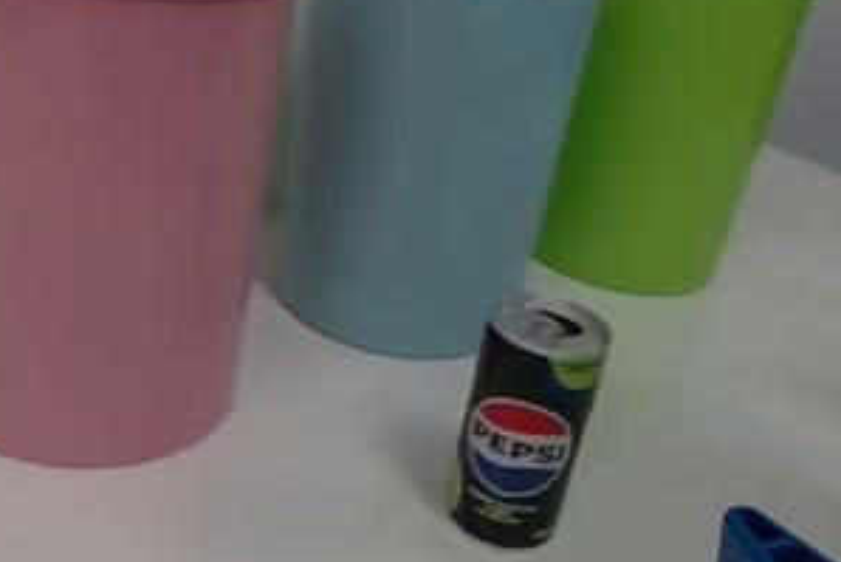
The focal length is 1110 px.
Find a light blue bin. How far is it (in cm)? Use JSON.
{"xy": [427, 125], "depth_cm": 53.9}
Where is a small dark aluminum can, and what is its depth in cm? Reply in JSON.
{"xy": [529, 422], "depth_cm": 44.7}
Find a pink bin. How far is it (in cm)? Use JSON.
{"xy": [97, 176], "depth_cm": 41.4}
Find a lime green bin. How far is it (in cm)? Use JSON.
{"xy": [664, 97], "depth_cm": 66.0}
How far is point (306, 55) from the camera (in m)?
0.597
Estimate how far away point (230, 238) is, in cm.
46.3
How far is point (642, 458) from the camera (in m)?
0.548
